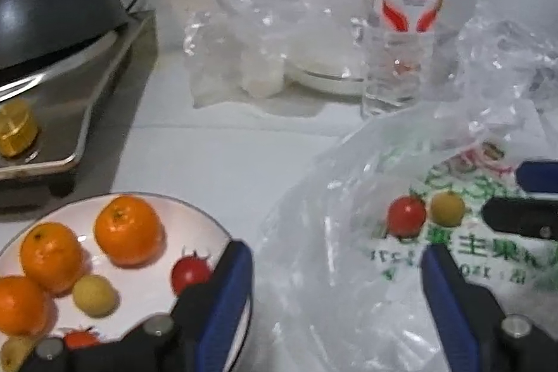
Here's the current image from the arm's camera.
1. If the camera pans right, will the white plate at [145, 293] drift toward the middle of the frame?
No.
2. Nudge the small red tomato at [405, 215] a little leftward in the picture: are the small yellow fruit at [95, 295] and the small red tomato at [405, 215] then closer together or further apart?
Closer together.
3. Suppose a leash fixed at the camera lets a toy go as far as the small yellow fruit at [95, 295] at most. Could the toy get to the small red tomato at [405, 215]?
No.
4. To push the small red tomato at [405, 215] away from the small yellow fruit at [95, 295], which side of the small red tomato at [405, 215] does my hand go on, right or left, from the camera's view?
Left.
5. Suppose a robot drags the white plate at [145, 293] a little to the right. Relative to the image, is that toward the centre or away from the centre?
Toward the centre.
